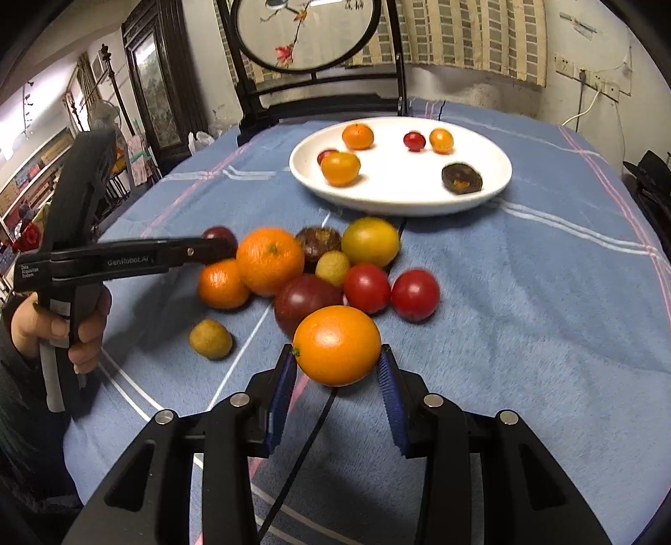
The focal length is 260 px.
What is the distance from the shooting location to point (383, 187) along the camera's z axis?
26.0cm

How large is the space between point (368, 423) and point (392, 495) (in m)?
0.043

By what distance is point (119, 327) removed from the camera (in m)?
0.195

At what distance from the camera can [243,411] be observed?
2.67 inches

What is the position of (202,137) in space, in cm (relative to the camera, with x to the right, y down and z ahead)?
(-67.4, -69.4, 106.5)

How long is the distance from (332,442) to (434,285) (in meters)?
0.106

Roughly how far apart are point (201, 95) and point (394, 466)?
1918 mm

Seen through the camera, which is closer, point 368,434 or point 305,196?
point 368,434

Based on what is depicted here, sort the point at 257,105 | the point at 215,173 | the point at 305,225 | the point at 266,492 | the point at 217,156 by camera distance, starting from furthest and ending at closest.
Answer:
the point at 257,105
the point at 217,156
the point at 215,173
the point at 305,225
the point at 266,492

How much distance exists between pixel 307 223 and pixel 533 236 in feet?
0.715

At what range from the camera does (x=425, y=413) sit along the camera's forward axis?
0.068m

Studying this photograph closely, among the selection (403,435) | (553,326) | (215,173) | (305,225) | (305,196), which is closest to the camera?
(403,435)

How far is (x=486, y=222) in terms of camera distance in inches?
8.19

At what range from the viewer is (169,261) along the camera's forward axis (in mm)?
143

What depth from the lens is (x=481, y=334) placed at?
0.140 meters

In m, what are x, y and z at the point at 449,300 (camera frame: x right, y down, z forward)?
(0.076, 0.018, 0.161)

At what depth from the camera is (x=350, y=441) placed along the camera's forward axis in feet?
0.374

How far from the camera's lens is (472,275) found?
172 millimetres

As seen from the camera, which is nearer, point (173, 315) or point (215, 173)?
point (173, 315)

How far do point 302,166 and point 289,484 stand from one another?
29.8cm

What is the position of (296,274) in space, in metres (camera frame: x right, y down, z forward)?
(-0.024, 0.001, 0.163)

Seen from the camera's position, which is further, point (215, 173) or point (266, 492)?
point (215, 173)

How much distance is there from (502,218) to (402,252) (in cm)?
11.5
